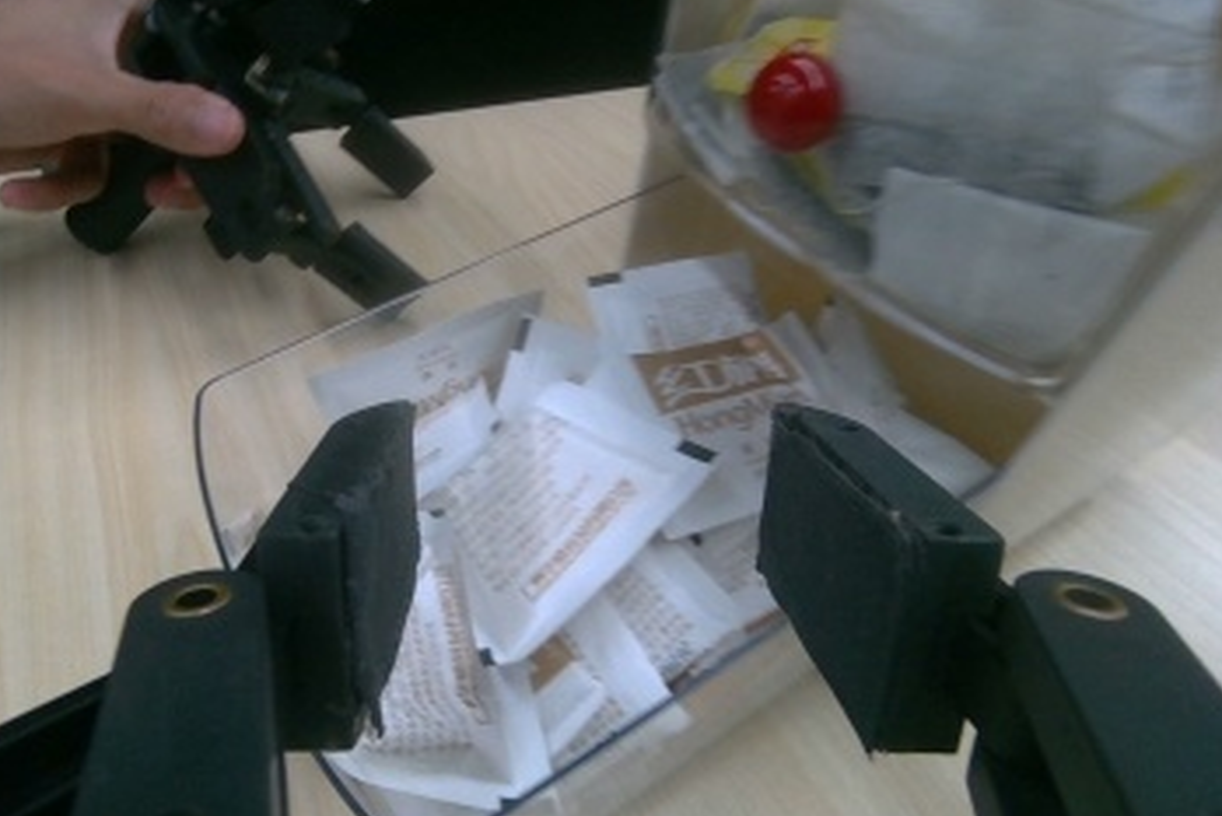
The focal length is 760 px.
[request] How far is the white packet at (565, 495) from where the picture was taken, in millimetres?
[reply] 171 millimetres.
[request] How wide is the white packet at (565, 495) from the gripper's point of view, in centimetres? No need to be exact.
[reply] 4 centimetres.
